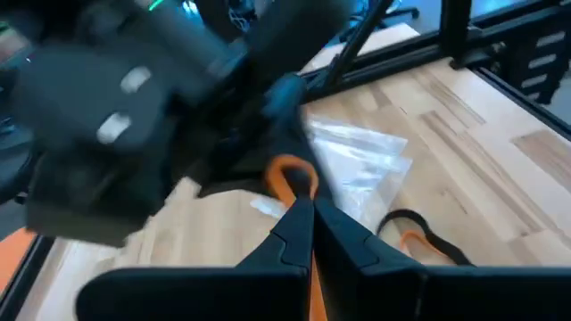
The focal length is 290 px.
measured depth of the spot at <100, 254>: 41.1 centimeters.
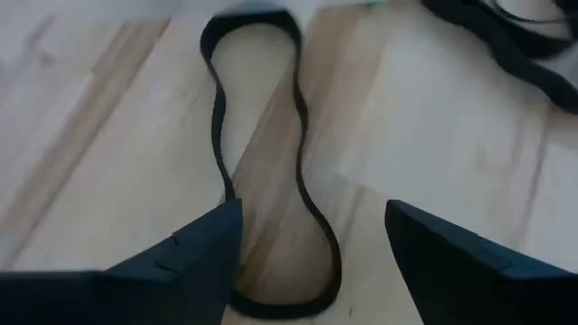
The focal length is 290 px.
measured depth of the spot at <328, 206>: 13.4 centimeters.
